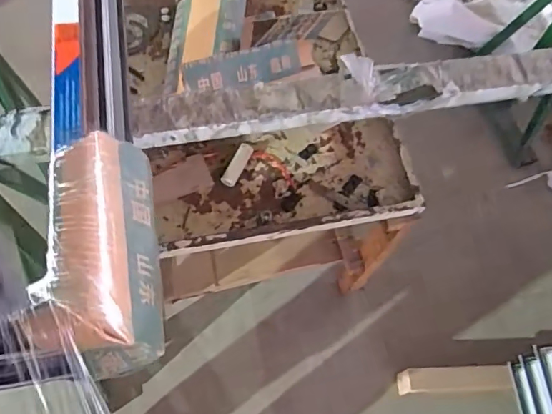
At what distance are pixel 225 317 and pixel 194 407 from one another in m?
0.237

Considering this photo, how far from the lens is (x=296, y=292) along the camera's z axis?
1.345m

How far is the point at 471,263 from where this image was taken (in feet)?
4.980

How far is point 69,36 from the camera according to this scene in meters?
0.494

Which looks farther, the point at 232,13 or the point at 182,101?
the point at 232,13

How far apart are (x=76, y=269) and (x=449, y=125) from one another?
4.801 feet

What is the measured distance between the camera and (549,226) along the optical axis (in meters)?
1.563

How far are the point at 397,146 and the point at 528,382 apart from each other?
0.728m

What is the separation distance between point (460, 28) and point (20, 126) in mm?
1524

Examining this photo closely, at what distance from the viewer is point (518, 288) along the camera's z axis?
4.898 feet

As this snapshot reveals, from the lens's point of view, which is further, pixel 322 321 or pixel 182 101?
pixel 322 321

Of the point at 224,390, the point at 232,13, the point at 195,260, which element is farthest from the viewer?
the point at 224,390

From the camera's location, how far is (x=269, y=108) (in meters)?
0.654

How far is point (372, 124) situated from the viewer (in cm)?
93.2

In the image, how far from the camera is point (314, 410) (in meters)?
1.244

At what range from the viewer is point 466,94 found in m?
0.713

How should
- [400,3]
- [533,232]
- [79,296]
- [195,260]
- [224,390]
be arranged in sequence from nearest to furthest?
[79,296]
[195,260]
[224,390]
[533,232]
[400,3]

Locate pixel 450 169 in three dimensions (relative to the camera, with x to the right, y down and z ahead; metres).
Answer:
(0.576, -0.125, 1.612)

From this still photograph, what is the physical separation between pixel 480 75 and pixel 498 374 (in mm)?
852

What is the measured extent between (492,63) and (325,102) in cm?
26.0

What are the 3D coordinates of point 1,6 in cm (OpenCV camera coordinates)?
(-96.4, -70.7, 172.1)

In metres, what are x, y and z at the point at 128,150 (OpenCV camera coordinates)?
(-0.149, -0.057, 0.495)

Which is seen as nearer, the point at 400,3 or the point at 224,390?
the point at 224,390
